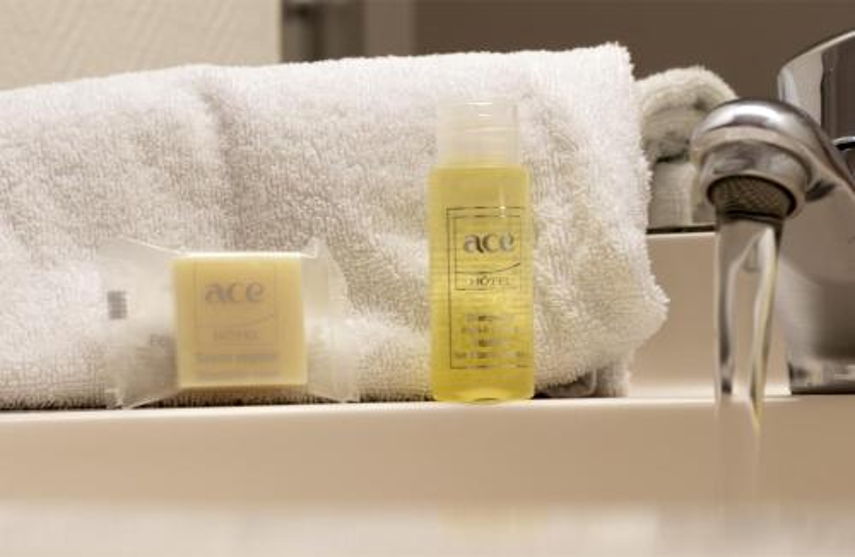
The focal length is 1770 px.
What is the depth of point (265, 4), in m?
0.718
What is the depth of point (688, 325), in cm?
63.4
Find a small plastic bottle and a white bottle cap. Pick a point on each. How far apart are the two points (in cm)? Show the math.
Small plastic bottle: at (479, 255), depth ≈ 52.4 cm
White bottle cap: at (477, 134), depth ≈ 53.0 cm
Difference across the image ≈ 3.6 cm
Depth difference = 53.0 − 52.4 = 0.6 cm
Total distance = √(difference across the image² + depth difference²) = √(3.6² + 0.6²) = 3.6 cm
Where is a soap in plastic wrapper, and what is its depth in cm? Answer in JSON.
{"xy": [224, 325], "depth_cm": 54.2}
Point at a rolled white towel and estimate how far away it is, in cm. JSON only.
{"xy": [672, 140], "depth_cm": 65.2}
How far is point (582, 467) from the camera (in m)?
0.516
